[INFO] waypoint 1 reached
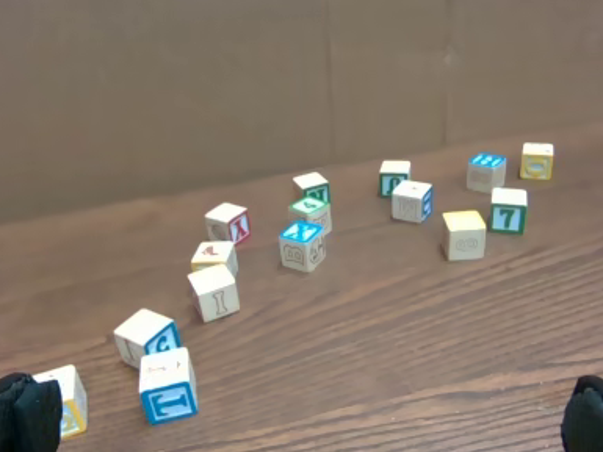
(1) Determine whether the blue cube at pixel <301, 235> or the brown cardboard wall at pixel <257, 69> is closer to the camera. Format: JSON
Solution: {"result": "blue cube"}
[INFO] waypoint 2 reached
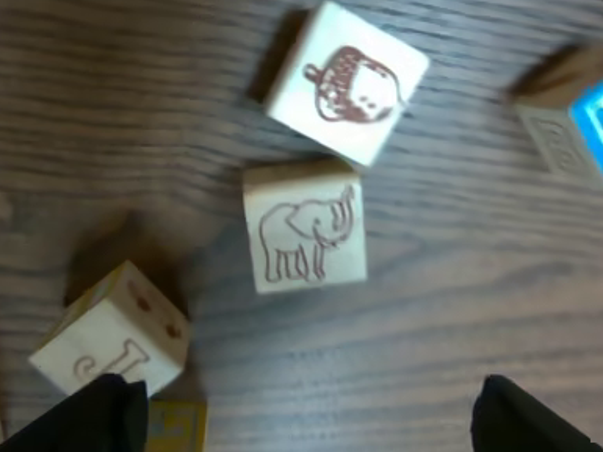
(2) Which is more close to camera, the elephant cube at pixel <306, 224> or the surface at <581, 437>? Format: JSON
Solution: {"result": "surface at <581, 437>"}
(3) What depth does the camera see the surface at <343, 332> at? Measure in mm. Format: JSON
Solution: {"result_mm": 181}
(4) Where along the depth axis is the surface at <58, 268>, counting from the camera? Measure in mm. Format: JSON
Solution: {"result_mm": 162}
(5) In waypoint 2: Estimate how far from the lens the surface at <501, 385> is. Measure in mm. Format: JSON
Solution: {"result_mm": 87}
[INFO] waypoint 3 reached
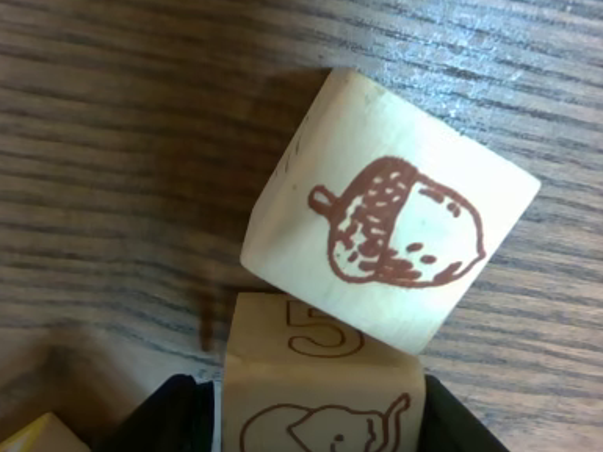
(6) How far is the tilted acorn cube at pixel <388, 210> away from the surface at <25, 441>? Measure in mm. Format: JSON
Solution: {"result_mm": 91}
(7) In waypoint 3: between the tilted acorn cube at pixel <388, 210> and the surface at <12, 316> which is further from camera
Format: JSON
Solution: {"result": "surface at <12, 316>"}
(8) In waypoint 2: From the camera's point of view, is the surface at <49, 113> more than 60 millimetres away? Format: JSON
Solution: {"result": true}
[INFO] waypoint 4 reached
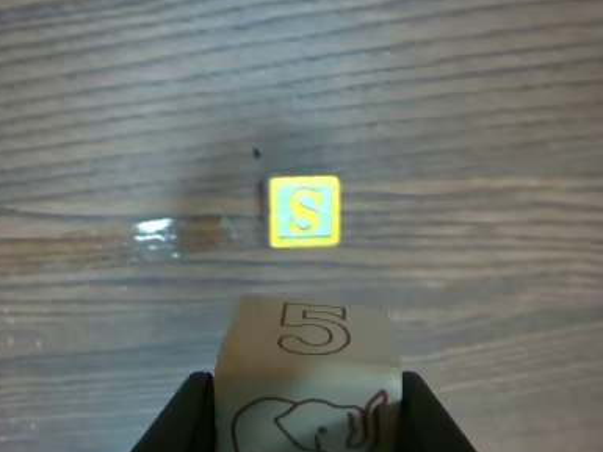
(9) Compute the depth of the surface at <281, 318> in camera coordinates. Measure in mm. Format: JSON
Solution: {"result_mm": 101}
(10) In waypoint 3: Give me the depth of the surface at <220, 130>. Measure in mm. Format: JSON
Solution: {"result_mm": 96}
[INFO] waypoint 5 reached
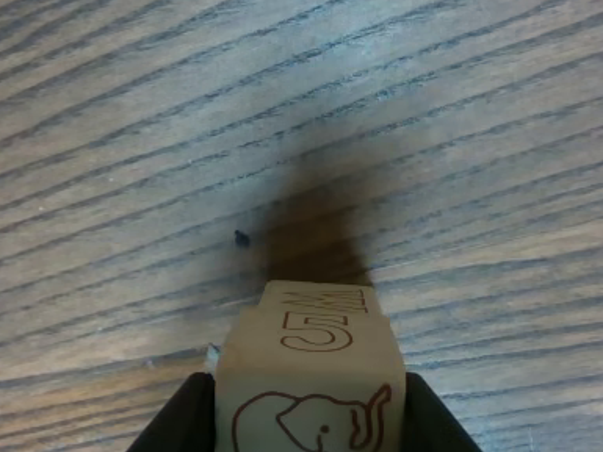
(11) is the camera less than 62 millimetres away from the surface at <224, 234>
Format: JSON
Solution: {"result": false}
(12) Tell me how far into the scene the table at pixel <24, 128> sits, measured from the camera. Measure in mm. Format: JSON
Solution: {"result_mm": 136}
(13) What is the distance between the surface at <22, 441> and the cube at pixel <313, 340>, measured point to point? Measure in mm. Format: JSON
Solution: {"result_mm": 112}
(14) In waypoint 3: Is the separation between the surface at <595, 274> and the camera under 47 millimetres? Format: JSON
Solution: {"result": false}
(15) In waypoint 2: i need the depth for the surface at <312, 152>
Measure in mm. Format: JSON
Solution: {"result_mm": 160}
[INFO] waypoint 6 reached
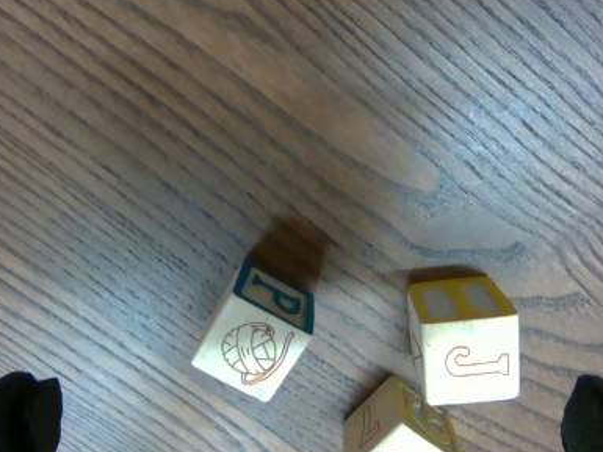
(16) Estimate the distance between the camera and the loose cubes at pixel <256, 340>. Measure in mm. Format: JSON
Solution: {"result_mm": 162}
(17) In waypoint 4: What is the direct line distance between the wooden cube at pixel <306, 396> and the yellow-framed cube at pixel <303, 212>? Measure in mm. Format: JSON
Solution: {"result_mm": 139}
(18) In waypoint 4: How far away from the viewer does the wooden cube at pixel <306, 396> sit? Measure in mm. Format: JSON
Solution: {"result_mm": 84}
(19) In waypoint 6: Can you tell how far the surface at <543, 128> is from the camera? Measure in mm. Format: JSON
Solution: {"result_mm": 168}
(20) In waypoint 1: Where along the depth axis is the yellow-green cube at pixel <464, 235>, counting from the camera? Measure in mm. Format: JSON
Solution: {"result_mm": 423}
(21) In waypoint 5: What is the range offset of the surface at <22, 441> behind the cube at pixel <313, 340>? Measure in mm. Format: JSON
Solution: {"result_mm": 55}
